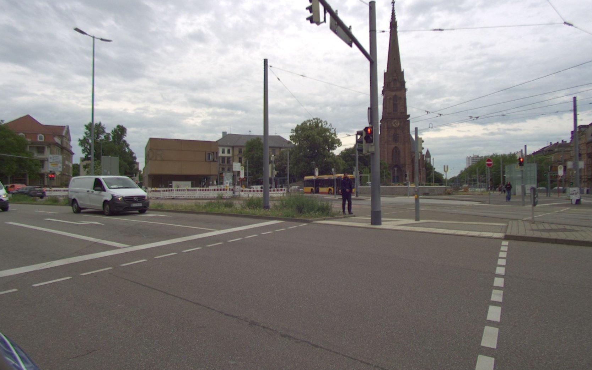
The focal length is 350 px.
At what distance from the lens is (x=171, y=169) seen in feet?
157

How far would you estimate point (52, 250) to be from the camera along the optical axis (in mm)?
7811

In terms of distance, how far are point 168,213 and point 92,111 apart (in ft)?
45.7

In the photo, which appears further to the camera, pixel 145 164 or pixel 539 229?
pixel 145 164

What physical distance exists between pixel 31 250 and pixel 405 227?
30.6ft

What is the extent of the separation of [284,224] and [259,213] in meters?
2.68

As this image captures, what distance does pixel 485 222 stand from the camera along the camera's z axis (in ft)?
38.7

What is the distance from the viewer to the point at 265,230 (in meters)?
10.4

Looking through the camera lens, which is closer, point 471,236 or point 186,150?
point 471,236

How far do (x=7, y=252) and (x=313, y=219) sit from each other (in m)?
8.40

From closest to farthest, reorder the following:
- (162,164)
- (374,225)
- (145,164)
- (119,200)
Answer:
(374,225) → (119,200) → (162,164) → (145,164)

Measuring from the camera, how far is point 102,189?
16922mm

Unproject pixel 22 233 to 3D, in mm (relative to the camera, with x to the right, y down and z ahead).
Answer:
(-8259, 1416, 10735)

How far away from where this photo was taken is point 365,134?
1174 cm

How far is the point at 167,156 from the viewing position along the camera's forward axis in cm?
4762

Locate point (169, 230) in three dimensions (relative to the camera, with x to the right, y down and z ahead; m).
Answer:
(-3.80, 1.32, 10.67)

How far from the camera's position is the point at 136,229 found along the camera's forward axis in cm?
1104

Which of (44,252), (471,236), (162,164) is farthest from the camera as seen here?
(162,164)

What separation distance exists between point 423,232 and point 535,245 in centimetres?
252

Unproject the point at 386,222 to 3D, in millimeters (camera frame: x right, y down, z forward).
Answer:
(3008, 1203, 11800)

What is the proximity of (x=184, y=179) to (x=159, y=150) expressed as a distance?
6389 millimetres

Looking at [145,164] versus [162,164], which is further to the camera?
[145,164]

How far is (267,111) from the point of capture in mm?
16751
